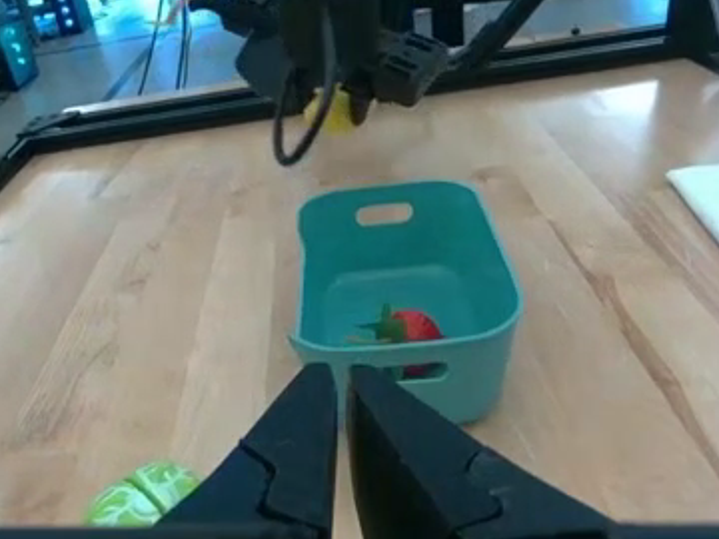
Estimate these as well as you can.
> How far is the surface at 222,360 from the surface at 634,284 in millimeters? Roughly is fine. Reply in plain English.
Around 239 millimetres.
> How far is the surface at 54,6 from the surface at 606,12 in millimeters? Roughly is fine. Reply in plain English.
Around 4824 millimetres.
> How far is the surface at 618,268 from the surface at 654,64 in millimeters? Roughly is fine. Reply in plain English.
Around 413 millimetres.
> Check which of the surface at 618,268 and the surface at 654,64 is farther from the camera. Reply in plain English.
I think the surface at 654,64.
> Does the surface at 54,6 appear closer to the camera than the surface at 222,360 in this picture?
Nope
> Estimate depth: the surface at 634,284. (in millimeters) Roughly is fine. Reply in plain English.
The depth is 387 millimetres.
